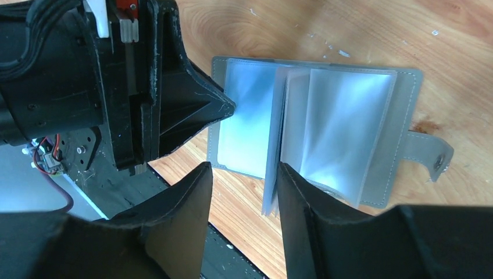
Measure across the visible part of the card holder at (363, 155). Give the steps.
Actual span ~ 18.7 cm
Edge pixels: (208, 132), (450, 147)
Apparent span = sqrt((450 - 208)**2 + (147 - 132)**2) = 242 px
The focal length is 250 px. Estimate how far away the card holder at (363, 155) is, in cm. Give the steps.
Distance = focal length * actual span / apparent span = 250 * 18.7 / 242 = 19.3 cm
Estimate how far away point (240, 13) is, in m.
0.204
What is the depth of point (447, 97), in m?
0.161
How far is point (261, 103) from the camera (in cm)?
20.5
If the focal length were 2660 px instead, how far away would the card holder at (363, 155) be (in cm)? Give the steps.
Distance = focal length * actual span / apparent span = 2660 * 18.7 / 242 = 205.5 cm
